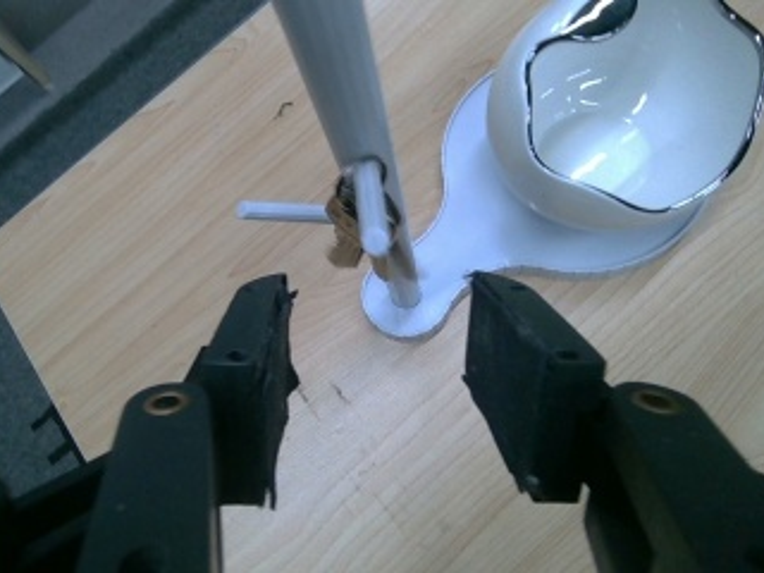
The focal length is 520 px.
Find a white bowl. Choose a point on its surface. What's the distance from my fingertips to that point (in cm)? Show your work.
Where the fingertips would meet: pixel (371, 321), depth: about 11.4 cm
White bowl: pixel (631, 79), depth: about 32.5 cm
Ahead = object depth - fingertip depth = 32.5 - 11.4 = 21.1 cm
Right of the fingertips: about 18.2 cm
Down from the fingertips: about -13.8 cm
Straight-line distance = sqrt(ahead^2 + right^2 + down^2) = sqrt(21.1^2 + 18.2^2 + (-13.8)^2) = 31.1 cm
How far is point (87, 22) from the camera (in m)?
1.35
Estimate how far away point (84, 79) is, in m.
1.29
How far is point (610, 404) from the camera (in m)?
0.07
